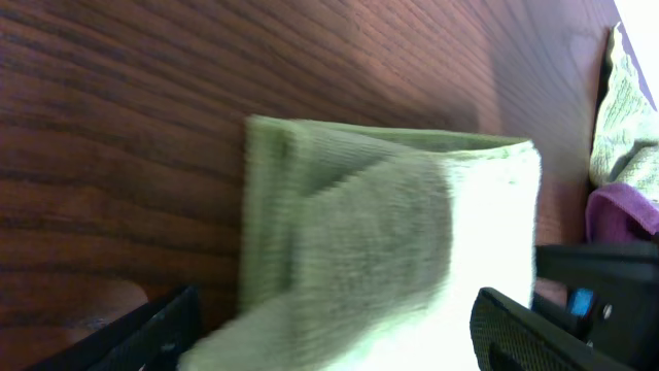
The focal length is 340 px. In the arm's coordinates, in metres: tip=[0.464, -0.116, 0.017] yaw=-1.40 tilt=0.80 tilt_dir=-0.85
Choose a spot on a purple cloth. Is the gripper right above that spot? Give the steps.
Purple cloth: at (621, 212)
Spot straight below the gripper: (329, 304)
Offset right in the image: about 0.380 m
Offset up in the image: about -0.008 m, ignoring height (the point only appears above the landing spot because of the viewpoint)
Image right, in the arm's axes = (cos(yaw), sin(yaw)) = (cos(-1.40), sin(-1.40)) = (0.170, -0.985)
Image up, in the arm's axes = (-sin(yaw), cos(yaw)) = (0.985, 0.170)
Move = offset right * image right + offset up * image up = 0.380 * (0.170, -0.985) + (-0.008) * (0.985, 0.170) = (0.057, -0.376) m
New position = tip + move = (0.464, -0.116) + (0.057, -0.376) = (0.521, -0.492) m
Length of the move = sqrt(0.057^2 + (-0.376)^2) = 0.380 m
Lined up (within 0.02 m)? 0.380 >= 0.02, so no
